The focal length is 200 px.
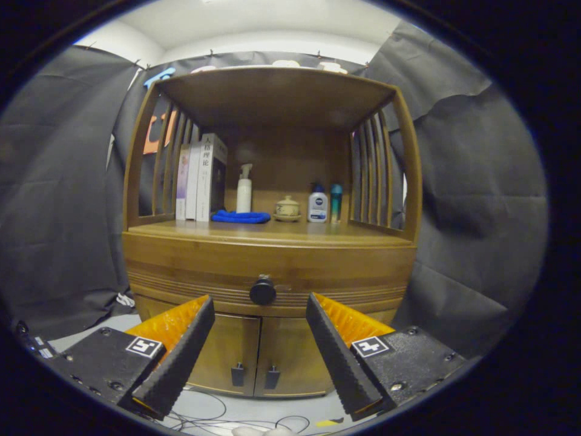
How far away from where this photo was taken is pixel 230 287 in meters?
0.280

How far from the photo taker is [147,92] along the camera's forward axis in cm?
24.5

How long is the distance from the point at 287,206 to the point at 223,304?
1.173 ft

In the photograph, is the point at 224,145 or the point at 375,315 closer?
the point at 375,315

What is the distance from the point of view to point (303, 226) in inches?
19.20

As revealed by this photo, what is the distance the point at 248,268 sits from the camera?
0.280 m

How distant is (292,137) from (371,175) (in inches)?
12.04

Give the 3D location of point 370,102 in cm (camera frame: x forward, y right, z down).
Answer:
(37.5, 21.8, -33.3)

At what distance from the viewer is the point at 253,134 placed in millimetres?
603

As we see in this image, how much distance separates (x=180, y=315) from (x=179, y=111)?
1.882 ft

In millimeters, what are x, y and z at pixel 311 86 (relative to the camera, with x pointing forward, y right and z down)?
(340, 62, -341)

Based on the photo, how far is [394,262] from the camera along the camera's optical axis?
0.296 meters

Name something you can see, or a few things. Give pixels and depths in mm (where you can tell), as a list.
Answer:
- white pump bottle (244, 191): 578 mm
- blue cloth (240, 215): 483 mm
- round dark knob (262, 292): 246 mm
- countertop (354, 232)
- small lidded pot (288, 208): 558 mm

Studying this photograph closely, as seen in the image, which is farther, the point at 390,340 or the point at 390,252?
the point at 390,252

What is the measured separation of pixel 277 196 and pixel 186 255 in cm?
40.4

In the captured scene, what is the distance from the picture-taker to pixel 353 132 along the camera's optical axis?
22.92 inches

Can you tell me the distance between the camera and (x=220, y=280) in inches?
10.93

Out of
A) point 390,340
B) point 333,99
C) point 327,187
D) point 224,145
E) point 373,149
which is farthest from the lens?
point 327,187
